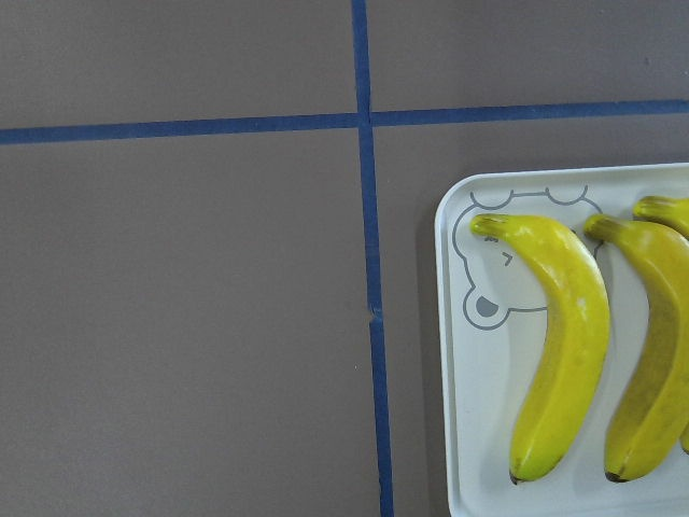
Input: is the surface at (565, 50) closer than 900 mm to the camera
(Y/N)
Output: Y
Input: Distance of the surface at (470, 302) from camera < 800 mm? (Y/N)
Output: Y
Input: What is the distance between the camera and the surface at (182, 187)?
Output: 337 mm
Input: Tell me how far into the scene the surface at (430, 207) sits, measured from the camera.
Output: 353 mm
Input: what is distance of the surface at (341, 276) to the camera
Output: 351 mm
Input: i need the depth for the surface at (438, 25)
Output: 343 mm
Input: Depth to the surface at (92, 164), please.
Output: 331 mm
